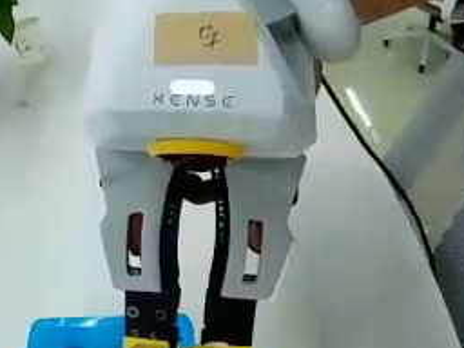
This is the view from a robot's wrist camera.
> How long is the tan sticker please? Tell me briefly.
I'd put the tan sticker at 2.5cm.
